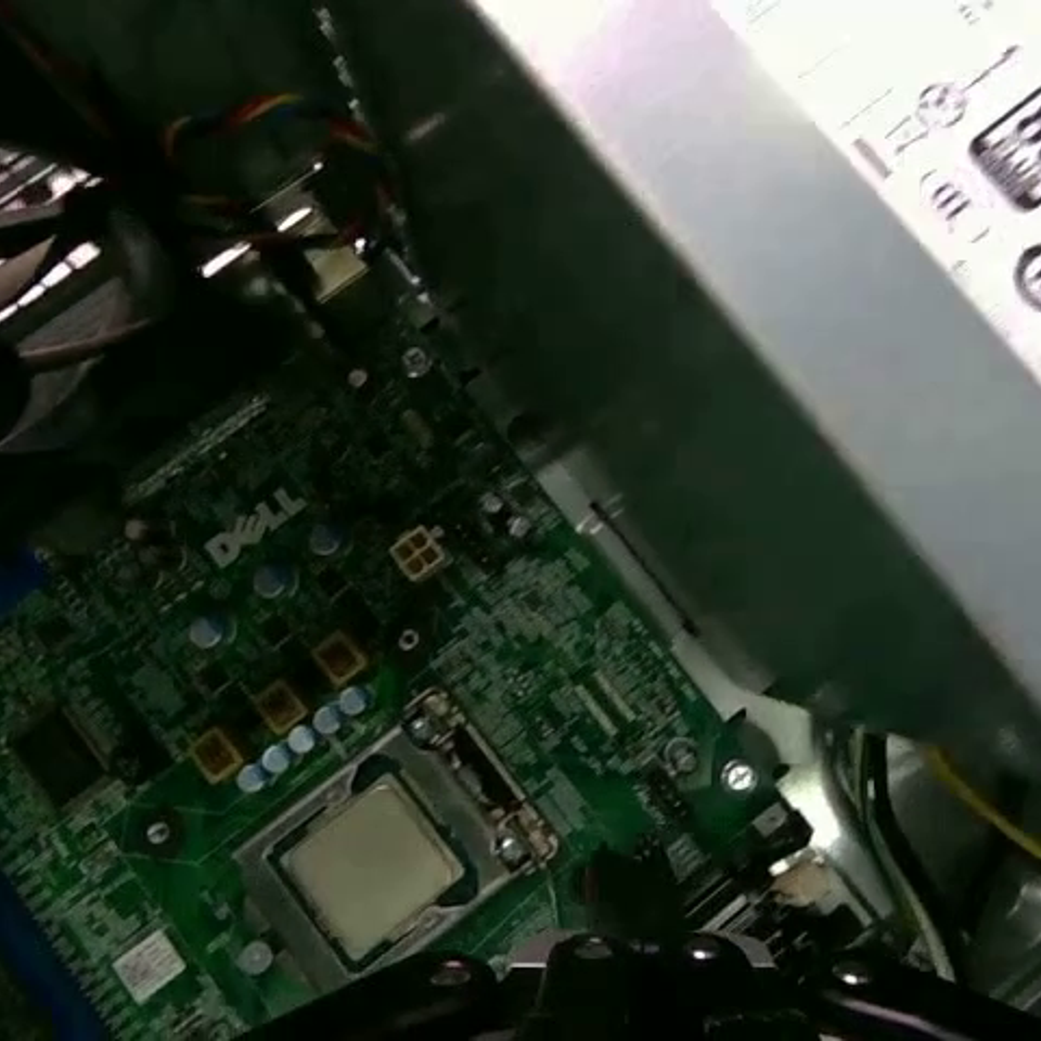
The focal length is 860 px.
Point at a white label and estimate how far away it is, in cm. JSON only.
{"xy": [150, 964], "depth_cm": 20.3}
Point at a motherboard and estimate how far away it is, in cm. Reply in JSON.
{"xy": [309, 727], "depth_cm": 20.8}
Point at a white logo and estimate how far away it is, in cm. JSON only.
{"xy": [280, 508], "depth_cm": 21.7}
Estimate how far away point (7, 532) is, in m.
0.162
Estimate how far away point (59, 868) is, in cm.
20.5
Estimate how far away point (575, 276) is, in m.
0.111
